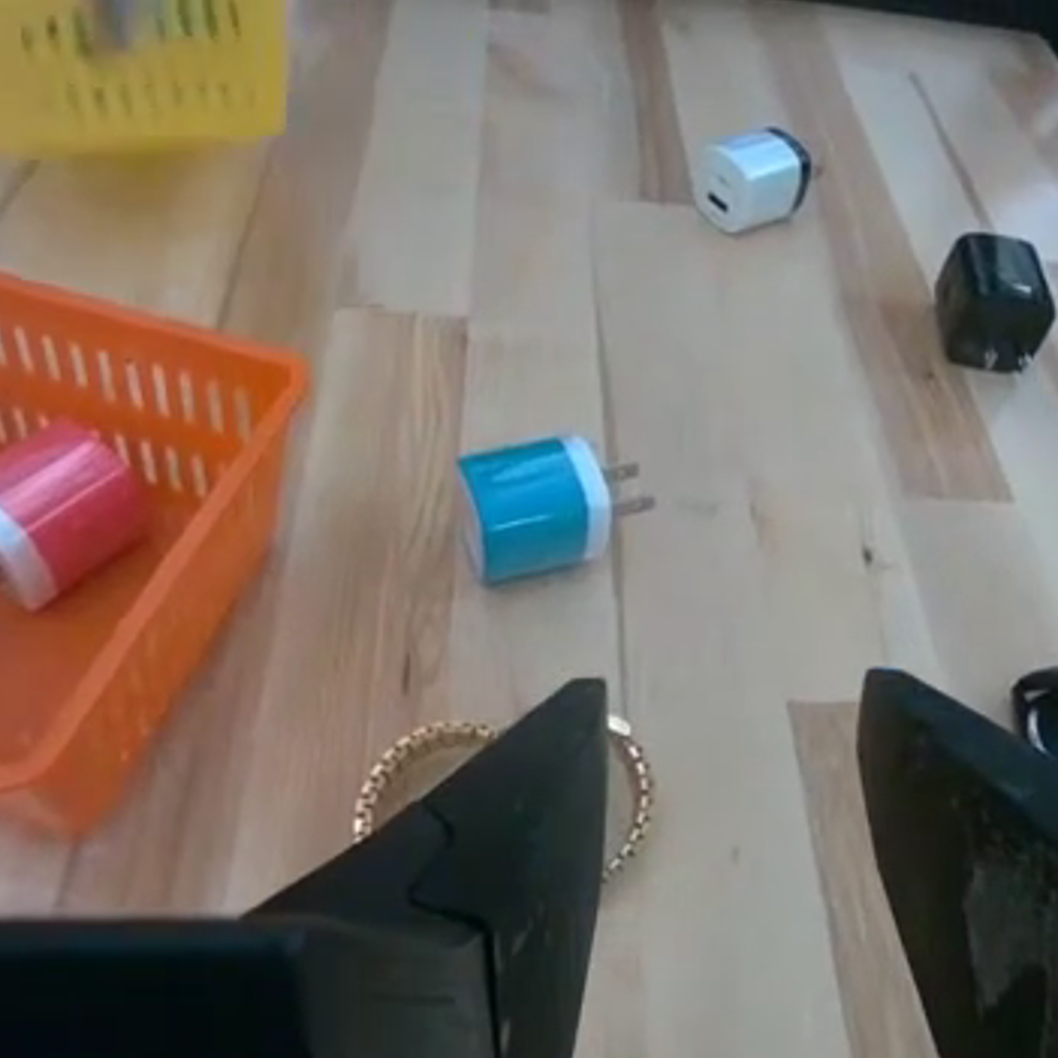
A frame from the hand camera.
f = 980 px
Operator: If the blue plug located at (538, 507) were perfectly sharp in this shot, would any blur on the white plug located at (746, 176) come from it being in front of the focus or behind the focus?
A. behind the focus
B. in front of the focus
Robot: A. behind the focus
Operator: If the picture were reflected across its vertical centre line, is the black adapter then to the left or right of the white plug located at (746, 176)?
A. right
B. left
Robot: B. left
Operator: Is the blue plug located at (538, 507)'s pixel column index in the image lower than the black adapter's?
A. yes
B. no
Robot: A. yes
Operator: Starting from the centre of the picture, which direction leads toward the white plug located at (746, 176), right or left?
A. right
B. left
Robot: A. right
